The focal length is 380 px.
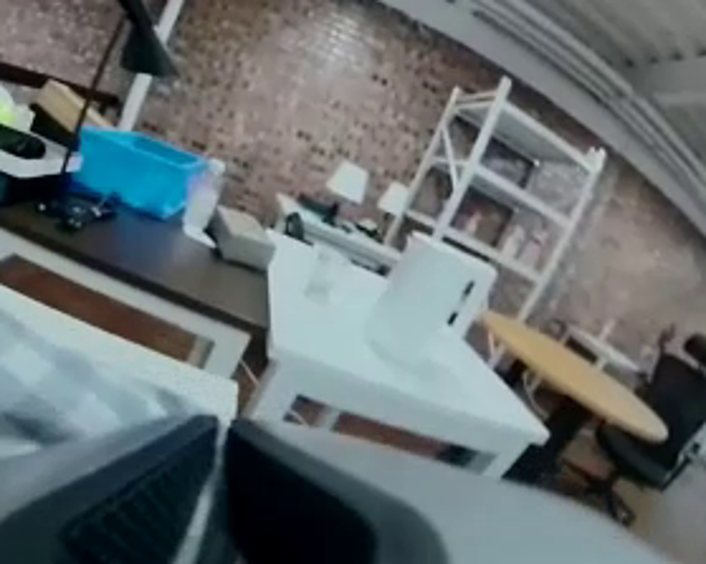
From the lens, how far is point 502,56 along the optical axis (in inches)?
107.18

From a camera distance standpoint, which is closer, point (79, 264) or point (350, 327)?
point (79, 264)

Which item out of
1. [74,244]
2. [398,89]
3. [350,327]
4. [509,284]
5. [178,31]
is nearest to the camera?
[74,244]

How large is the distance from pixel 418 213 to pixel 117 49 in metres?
2.488

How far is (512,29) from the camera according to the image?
2.562 meters

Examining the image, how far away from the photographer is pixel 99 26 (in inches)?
77.35

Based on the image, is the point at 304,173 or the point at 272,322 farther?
the point at 304,173

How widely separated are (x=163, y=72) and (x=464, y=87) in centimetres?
266.8

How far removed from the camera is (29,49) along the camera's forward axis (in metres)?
1.849

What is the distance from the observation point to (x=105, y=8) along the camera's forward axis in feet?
6.333

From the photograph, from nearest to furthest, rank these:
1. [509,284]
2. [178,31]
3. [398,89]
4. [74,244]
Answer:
[74,244], [178,31], [398,89], [509,284]

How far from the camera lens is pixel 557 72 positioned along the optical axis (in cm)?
285.1

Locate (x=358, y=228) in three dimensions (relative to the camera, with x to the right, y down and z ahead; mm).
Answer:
(39, -347, 2550)

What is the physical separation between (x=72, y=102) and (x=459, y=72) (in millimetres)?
2721

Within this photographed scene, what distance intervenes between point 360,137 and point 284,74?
0.711 meters

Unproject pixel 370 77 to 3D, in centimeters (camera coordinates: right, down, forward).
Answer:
(19.1, -144.9, 257.7)

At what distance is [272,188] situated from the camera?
105.08 inches

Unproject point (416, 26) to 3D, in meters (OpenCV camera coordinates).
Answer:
(0.568, -1.827, 2.535)

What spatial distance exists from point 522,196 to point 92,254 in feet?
8.194

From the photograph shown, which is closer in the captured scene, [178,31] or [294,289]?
[294,289]

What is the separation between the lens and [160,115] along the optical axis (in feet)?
7.539

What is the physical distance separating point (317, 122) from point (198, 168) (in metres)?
1.837

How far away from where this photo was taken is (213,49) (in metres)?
2.243
